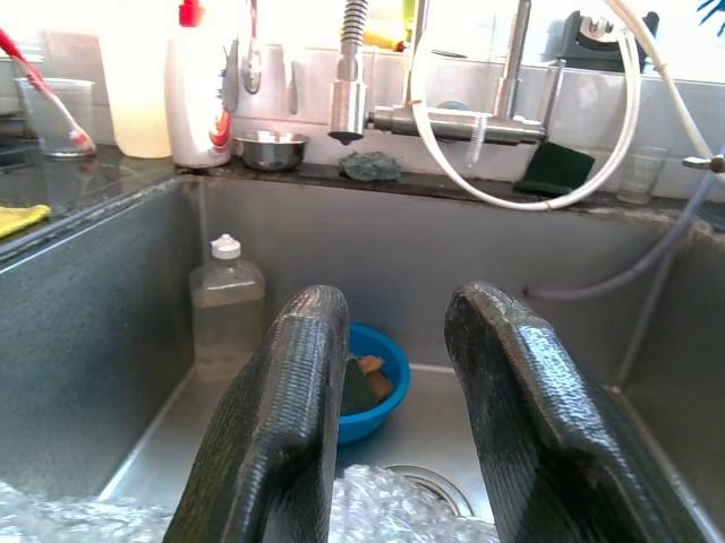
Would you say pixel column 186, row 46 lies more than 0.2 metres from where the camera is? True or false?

True

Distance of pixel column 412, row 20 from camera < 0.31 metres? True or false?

False

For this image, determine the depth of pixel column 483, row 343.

Estimated at 0.079 metres.

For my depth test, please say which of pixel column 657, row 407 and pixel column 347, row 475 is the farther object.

Pixel column 657, row 407 is more distant.

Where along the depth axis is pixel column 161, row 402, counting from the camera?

Around 0.462 metres.

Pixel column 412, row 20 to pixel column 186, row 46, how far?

Roughly 0.227 metres.

